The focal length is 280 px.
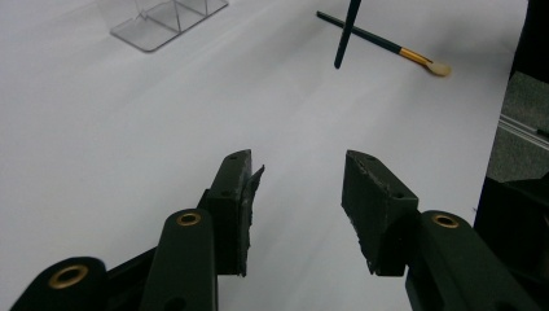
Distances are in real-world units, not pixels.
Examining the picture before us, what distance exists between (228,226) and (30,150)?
0.674 feet

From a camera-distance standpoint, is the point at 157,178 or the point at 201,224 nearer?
the point at 201,224

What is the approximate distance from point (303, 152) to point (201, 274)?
0.173 metres

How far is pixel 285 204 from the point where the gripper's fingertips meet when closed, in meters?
0.086

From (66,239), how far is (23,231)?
1.04 inches

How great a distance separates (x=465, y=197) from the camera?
8.26 inches

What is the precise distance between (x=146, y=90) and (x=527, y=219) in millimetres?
413

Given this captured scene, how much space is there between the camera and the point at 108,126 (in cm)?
21.7

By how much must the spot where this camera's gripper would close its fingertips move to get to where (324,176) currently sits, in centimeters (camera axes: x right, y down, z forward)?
(2.7, 1.0, 9.6)

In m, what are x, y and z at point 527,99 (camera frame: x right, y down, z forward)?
(1.220, -0.267, 1.334)

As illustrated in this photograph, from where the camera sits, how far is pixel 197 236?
63mm

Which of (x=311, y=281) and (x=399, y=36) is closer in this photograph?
(x=311, y=281)

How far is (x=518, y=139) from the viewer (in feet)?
3.856

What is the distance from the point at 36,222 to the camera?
6.76 inches

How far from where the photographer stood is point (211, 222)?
6.8 cm

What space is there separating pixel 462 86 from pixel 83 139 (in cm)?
35.1

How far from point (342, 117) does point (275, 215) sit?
0.110 m

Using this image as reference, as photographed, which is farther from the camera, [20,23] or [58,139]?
[20,23]

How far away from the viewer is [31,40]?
265 millimetres

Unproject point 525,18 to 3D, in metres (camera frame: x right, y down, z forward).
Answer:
(0.344, -0.186, 0.381)

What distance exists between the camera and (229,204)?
0.238 feet

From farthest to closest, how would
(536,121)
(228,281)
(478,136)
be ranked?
(536,121) > (478,136) > (228,281)

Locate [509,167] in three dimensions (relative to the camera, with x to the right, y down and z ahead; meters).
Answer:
(0.920, 0.050, 1.081)

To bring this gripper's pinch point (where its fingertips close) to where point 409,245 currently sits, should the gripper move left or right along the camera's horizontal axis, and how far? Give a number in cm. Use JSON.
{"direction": "right", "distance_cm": 2.6}

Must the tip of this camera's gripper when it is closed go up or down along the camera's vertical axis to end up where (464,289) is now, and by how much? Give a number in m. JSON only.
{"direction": "down", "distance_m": 0.017}

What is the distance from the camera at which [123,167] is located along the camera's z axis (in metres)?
0.198

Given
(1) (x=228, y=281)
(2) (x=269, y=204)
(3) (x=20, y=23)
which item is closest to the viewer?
(1) (x=228, y=281)
